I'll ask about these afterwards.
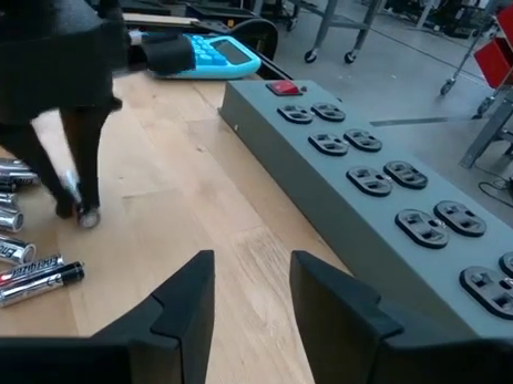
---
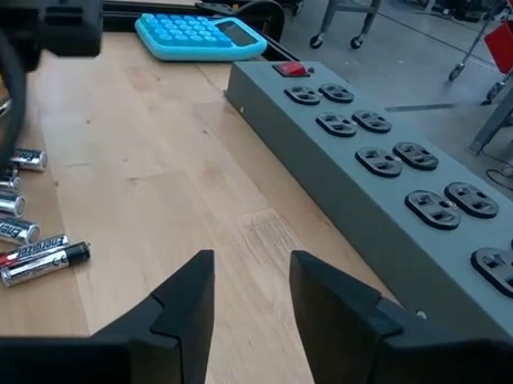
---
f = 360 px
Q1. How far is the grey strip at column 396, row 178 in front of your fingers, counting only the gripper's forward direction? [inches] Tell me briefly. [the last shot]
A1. Approx. 5.4in.

